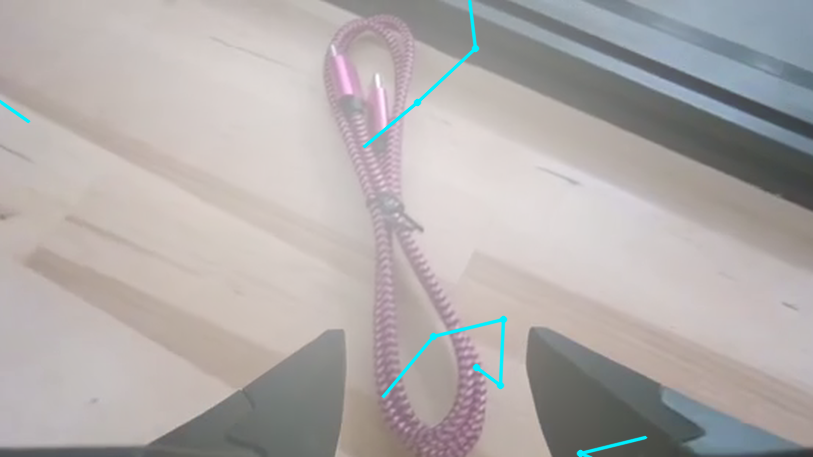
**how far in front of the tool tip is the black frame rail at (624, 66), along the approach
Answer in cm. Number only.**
8.7

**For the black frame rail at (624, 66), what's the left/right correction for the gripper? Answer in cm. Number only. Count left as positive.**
-6.9

